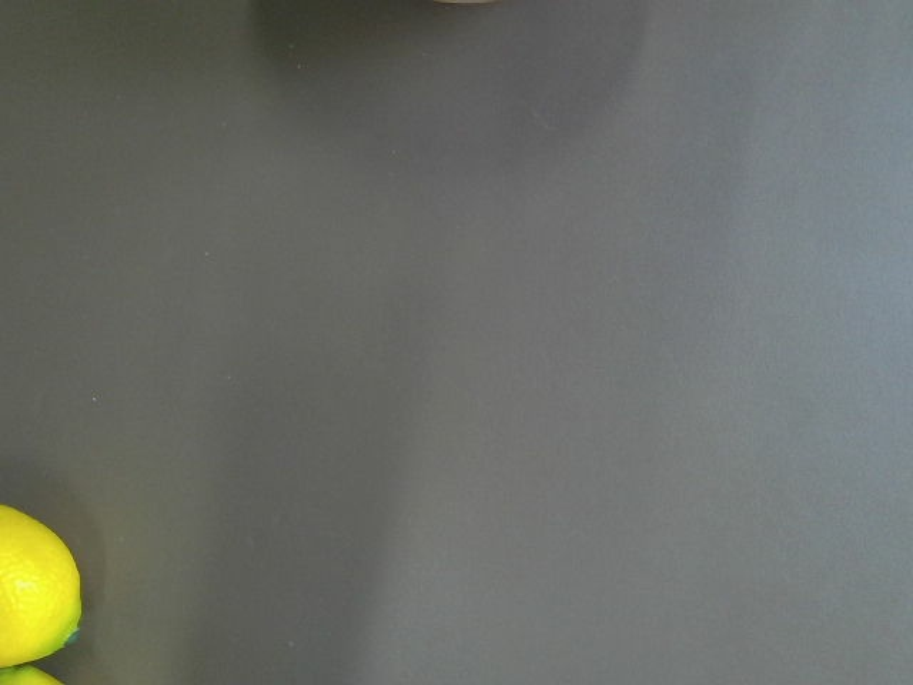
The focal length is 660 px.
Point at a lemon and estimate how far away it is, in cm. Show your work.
Position in the image: (39, 577)
Edges: (40, 524), (40, 657)
Span in the image = 657 - 524 = 133 px
True span: about 6.2 cm
Distance = focal length * true span / span in the image = 660 * 6.2 / 133 = 30.8 cm
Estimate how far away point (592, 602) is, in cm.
33.2
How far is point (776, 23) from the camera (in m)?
0.337
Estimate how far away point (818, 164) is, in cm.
33.4
